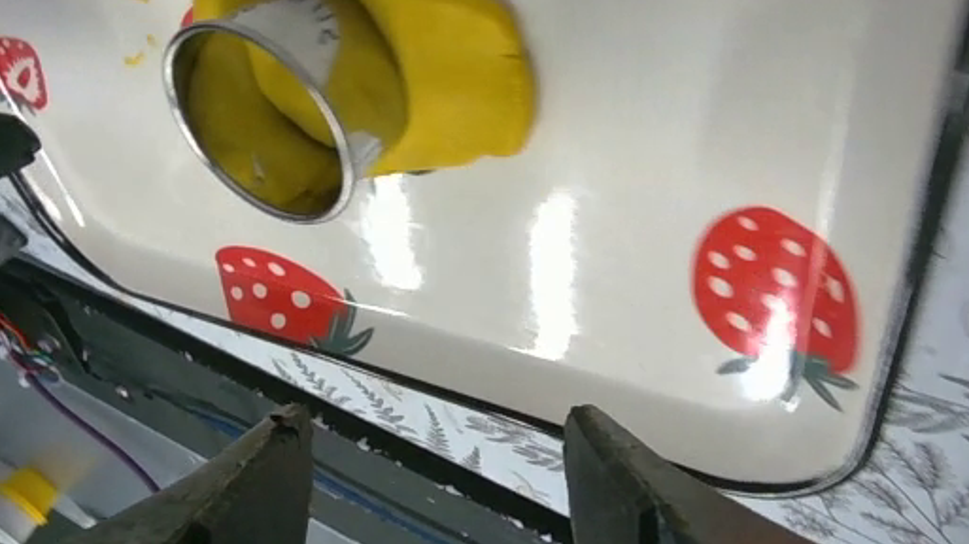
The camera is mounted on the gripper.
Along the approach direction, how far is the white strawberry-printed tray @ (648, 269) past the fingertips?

About 74 millimeters

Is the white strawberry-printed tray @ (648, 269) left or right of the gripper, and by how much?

Right by 58 millimeters

